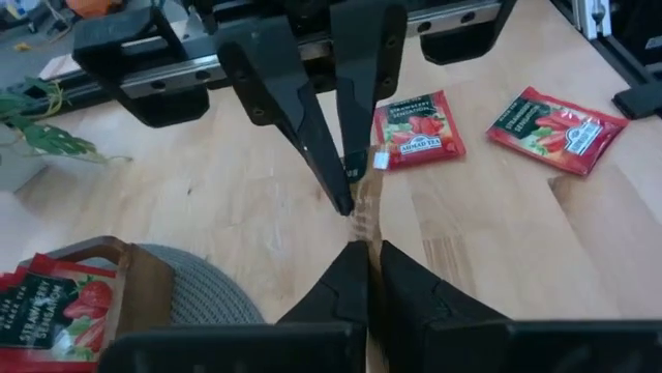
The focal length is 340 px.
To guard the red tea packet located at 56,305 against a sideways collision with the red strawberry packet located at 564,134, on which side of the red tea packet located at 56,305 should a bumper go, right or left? Right.
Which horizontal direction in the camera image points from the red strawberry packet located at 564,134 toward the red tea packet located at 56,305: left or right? Left.
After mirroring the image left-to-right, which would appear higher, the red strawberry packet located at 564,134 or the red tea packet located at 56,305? The red strawberry packet.
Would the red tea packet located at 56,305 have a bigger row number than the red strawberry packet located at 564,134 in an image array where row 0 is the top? Yes.
